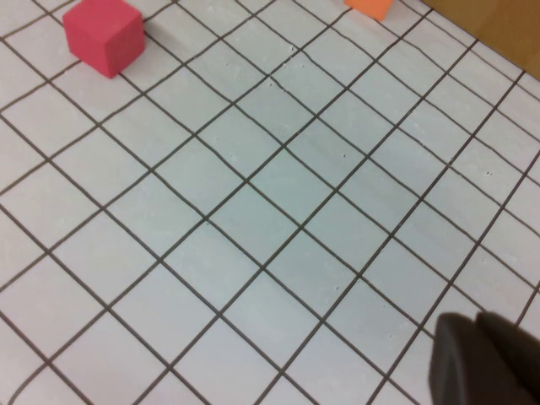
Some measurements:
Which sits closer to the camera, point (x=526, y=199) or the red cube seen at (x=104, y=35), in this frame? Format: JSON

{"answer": "red cube seen at (x=104, y=35)"}

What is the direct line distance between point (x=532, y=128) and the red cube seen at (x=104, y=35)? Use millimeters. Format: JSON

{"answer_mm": 330}

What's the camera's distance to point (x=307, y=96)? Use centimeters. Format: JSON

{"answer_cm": 38.3}

